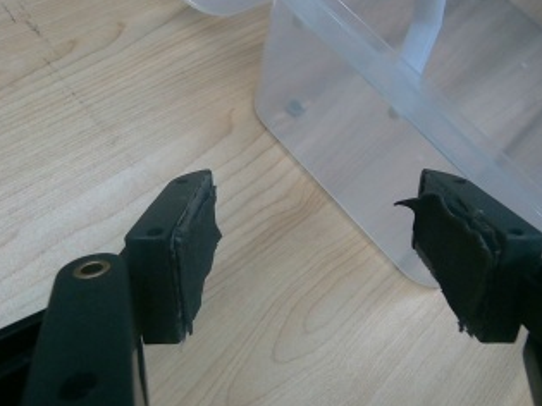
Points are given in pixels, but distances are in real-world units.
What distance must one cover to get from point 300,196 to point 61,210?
0.128 metres

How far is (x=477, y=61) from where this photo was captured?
310 mm

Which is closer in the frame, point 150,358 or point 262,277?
point 150,358

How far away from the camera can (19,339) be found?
0.220ft

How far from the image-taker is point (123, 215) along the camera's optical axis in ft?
0.656

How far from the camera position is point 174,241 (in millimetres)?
75

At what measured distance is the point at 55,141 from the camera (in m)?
0.210

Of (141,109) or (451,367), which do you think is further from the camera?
(141,109)

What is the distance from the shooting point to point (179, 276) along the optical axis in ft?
0.251

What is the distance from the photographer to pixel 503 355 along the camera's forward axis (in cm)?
20.6

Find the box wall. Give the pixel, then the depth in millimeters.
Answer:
[355, 152], 188 millimeters

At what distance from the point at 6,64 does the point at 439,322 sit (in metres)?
0.292

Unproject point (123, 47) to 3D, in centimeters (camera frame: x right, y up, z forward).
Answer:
(-9.5, 10.1, 24.5)

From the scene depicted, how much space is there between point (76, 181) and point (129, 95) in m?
0.063

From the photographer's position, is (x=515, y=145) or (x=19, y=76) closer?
(x=19, y=76)

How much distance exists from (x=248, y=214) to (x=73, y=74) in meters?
0.136

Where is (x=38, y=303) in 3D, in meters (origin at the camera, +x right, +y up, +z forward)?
(-0.107, -0.046, 0.176)

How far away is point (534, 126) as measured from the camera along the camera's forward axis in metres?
0.290
